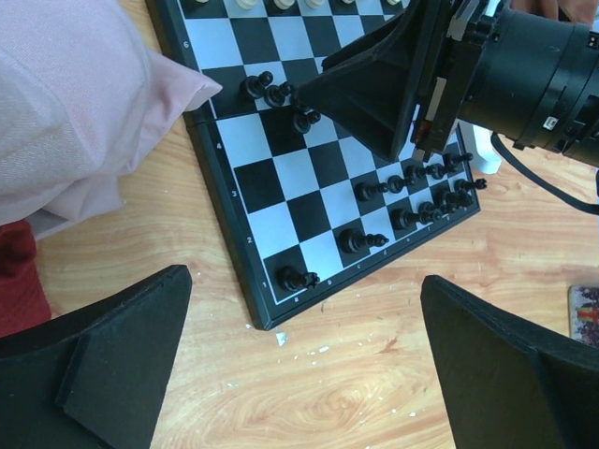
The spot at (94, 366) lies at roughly 85 mm from the camera.
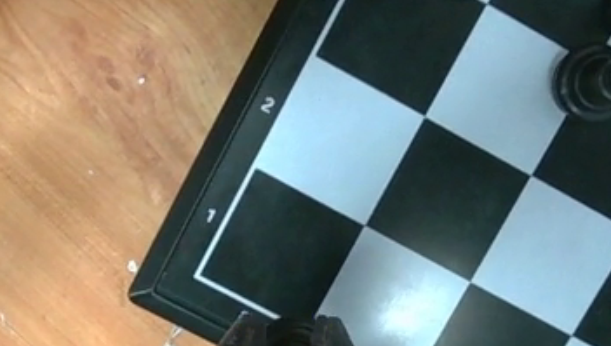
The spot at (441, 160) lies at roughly 192 mm from the camera.
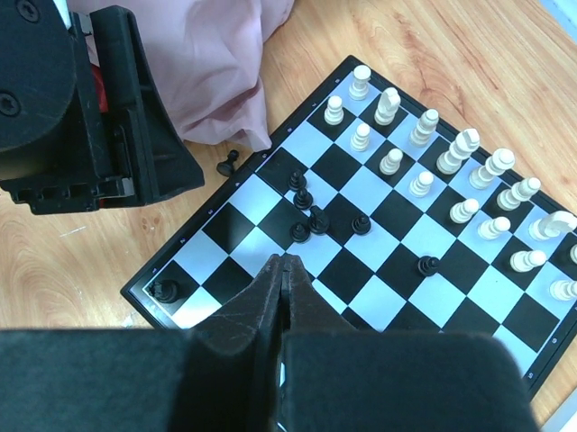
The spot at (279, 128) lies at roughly 336 mm from the camera.
